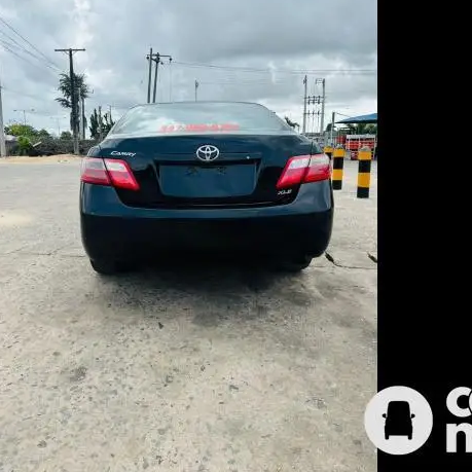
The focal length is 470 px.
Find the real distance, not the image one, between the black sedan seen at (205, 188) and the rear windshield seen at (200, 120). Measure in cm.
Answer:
90.5 centimeters.
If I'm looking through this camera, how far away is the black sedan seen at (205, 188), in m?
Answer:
3.255 meters.
